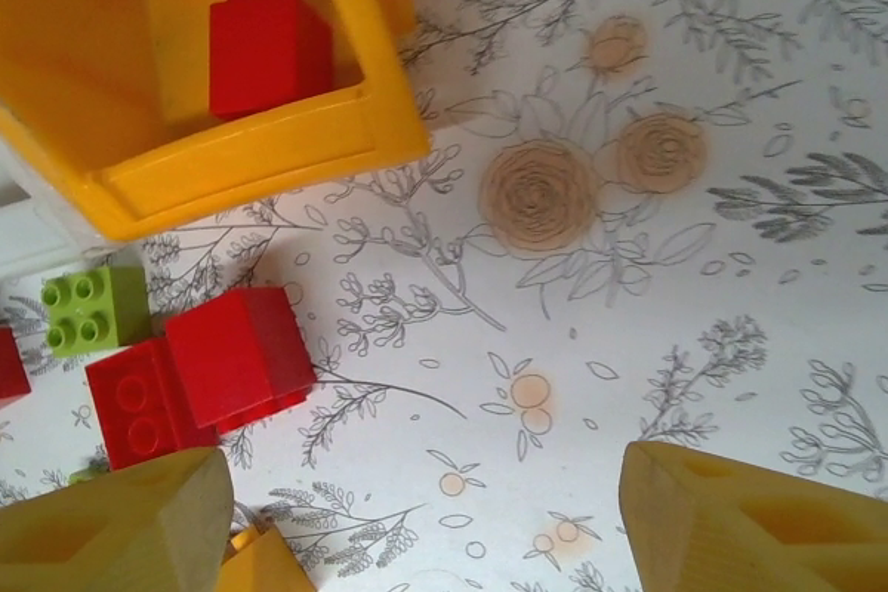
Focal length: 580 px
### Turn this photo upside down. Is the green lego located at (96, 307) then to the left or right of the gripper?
right

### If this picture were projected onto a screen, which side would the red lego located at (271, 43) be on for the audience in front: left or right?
left

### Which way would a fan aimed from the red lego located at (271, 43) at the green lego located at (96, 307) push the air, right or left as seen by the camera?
left

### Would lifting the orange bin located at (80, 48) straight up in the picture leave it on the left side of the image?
yes

